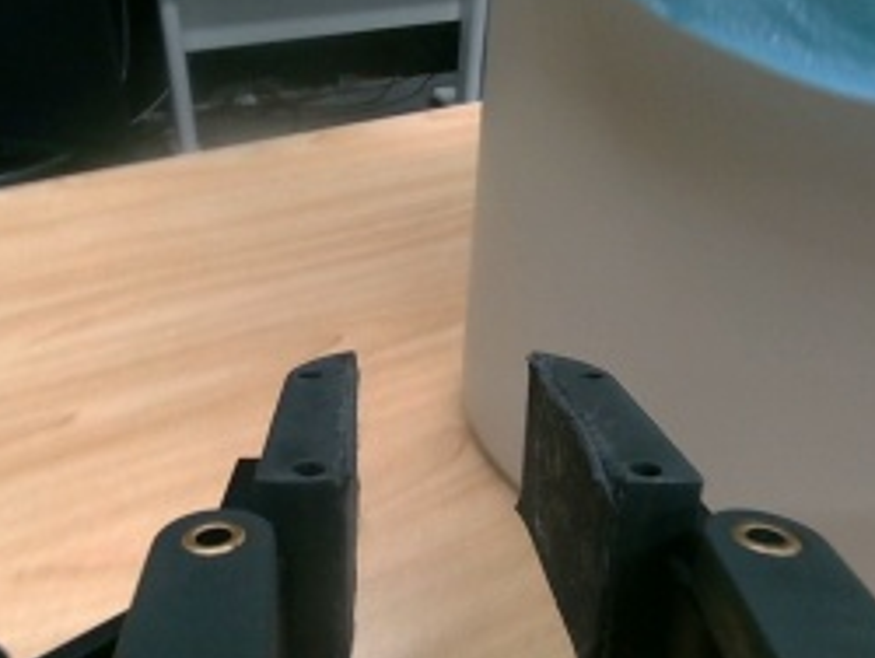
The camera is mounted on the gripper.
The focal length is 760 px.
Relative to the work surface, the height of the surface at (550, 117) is 0.108 m.
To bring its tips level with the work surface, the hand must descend 0.098 m.
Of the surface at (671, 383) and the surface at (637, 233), the surface at (671, 383) is lower.
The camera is 0.180 m above the work surface.
